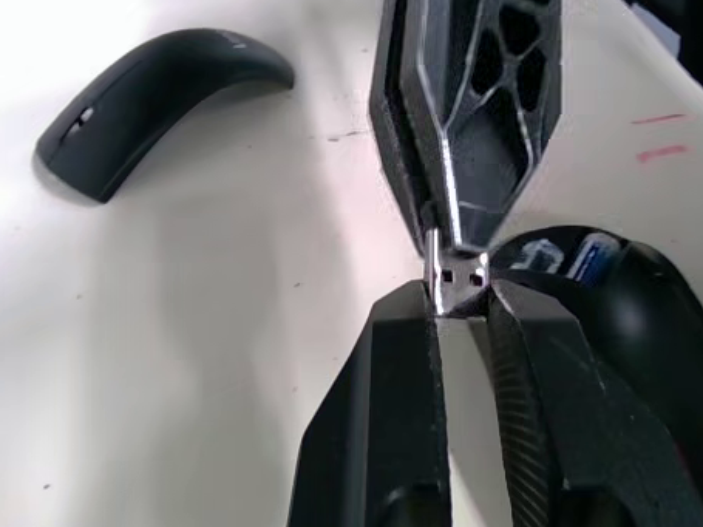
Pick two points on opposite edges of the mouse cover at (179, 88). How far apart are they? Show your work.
Physical size ≈ 10.5 cm
Edges: (46, 170), (257, 41)
Size in pixels = √((257 - 46)² + (170 - 41)²) = 247 px
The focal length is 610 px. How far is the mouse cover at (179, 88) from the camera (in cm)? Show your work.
Depth = focal length × physical size / size in pixels = 610 × 10.5 / 247 = 25.9 cm
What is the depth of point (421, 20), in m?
0.10
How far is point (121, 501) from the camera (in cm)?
16.5
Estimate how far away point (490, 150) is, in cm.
9.9
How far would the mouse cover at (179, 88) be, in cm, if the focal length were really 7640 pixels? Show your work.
Depth = focal length × physical size / size in pixels = 7640 × 10.5 / 247 = 324.8 cm
